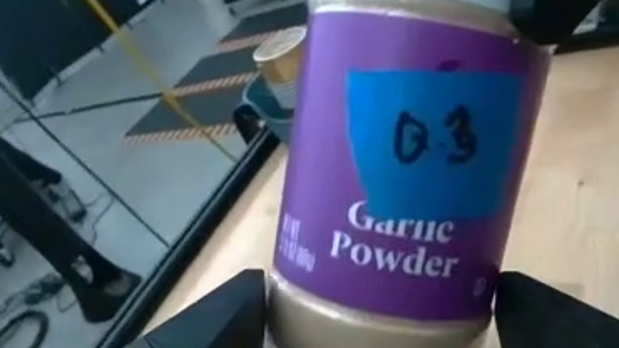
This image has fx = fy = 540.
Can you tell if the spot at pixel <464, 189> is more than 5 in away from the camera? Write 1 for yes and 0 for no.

0

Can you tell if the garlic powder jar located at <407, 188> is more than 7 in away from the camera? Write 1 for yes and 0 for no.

0

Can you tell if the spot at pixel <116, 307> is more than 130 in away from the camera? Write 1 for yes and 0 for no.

0

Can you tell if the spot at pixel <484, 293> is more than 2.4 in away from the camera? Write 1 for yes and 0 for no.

1

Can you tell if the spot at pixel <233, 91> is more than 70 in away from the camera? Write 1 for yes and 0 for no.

1

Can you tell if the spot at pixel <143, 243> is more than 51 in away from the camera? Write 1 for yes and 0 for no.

1

